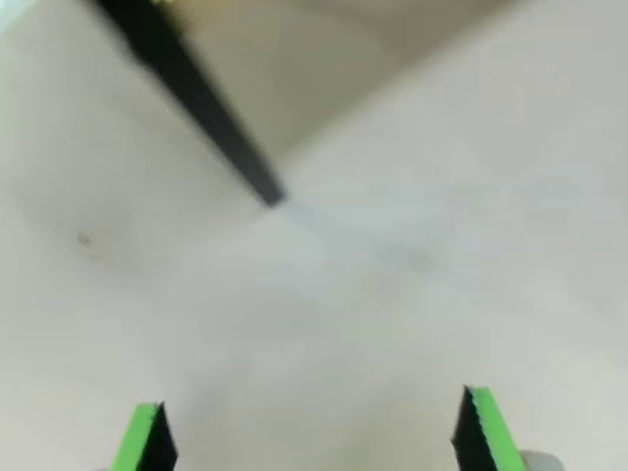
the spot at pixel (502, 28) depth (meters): 0.240
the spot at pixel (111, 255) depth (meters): 0.224
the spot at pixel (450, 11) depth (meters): 0.240
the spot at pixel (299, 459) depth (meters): 0.216
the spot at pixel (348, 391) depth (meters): 0.220
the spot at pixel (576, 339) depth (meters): 0.220
